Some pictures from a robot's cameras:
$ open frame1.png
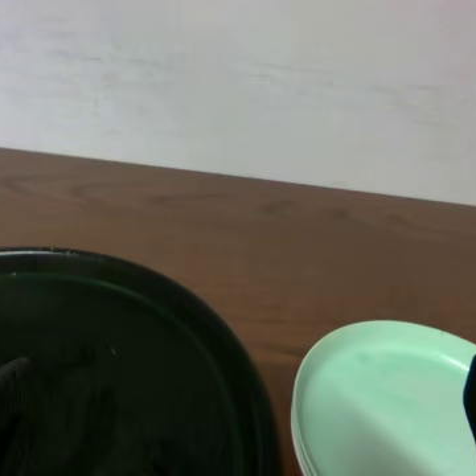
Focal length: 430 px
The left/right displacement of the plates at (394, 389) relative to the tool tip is 10.5cm right.
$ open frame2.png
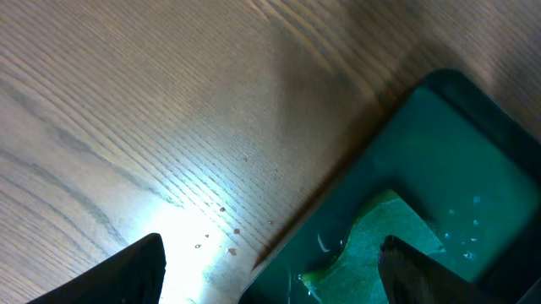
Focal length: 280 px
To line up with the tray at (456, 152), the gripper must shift right.
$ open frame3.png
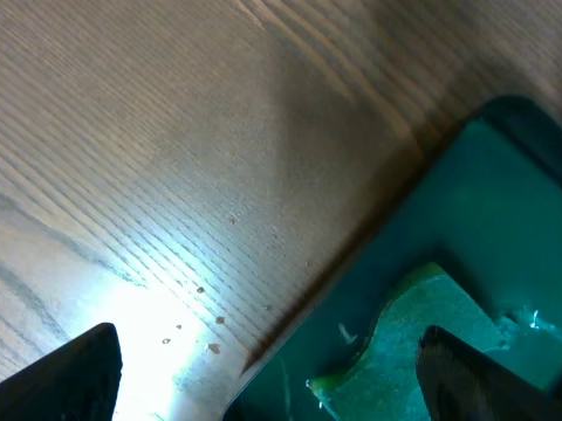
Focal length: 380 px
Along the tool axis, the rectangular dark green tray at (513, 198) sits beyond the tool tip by 16.4cm.
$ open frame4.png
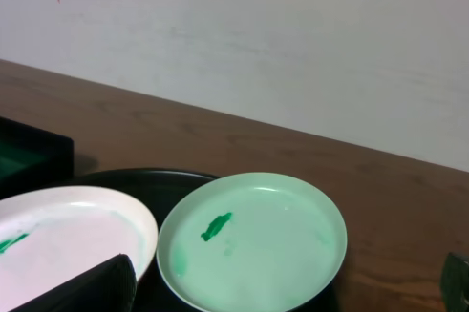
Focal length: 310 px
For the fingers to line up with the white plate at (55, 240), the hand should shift 22.3cm left.
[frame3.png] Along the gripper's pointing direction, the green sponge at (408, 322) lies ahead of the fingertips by 11.2cm.
